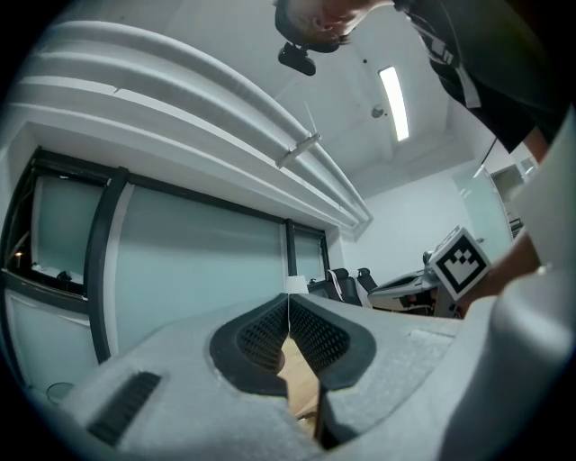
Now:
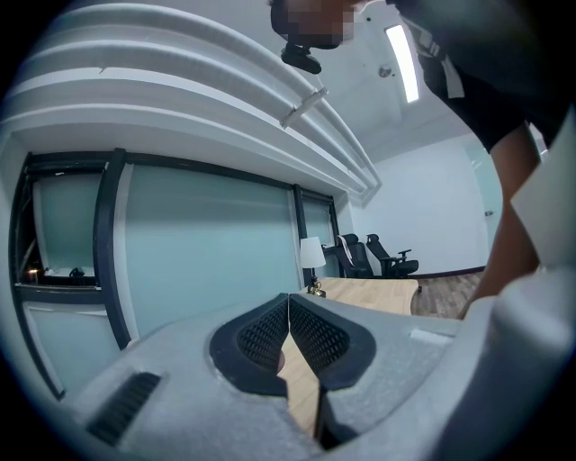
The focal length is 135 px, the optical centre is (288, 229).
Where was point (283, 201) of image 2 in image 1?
[274, 234]
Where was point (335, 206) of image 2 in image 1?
[326, 240]
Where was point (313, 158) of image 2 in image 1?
[306, 195]
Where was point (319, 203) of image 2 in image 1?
[310, 237]
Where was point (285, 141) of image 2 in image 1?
[280, 179]
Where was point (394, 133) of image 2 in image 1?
[385, 170]
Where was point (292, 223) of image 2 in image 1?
[283, 257]
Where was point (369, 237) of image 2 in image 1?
[360, 271]
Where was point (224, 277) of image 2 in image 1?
[209, 307]
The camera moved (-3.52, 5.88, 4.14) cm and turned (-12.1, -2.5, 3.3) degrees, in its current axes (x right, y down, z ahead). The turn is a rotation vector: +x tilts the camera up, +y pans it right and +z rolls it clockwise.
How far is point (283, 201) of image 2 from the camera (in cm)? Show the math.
Same point in image 1: (274, 234)
Lens distortion: small
With the camera's turn undone = (274, 234) rotated by (12.1, 2.5, -3.3) degrees = (279, 206)
Parallax in y = 206 - 201 = 5 px, too small to triangulate
Depth: about 152.4 cm
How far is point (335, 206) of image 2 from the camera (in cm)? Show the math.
Same point in image 1: (326, 240)
Lens distortion: small
With the camera's turn undone = (326, 240) rotated by (12.1, 2.5, -3.3) degrees = (332, 209)
Parallax in x = 332 - 335 = -3 px, too small to triangulate
Depth: about 219.5 cm
